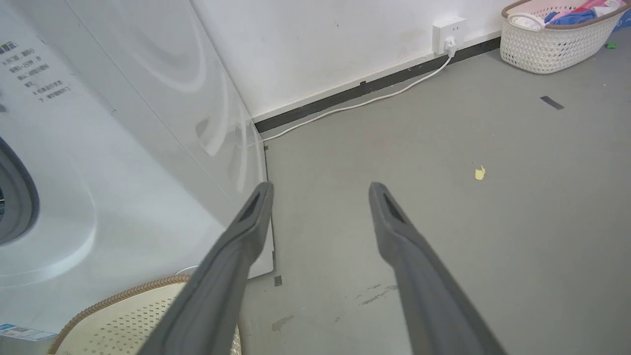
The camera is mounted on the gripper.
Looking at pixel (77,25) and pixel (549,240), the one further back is pixel (549,240).
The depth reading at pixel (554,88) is 65.6 cm.
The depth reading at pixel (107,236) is 31.7 cm.
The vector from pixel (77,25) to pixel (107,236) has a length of 25.8 cm.
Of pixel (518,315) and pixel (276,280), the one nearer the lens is pixel (518,315).
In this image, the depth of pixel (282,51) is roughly 70.2 cm.
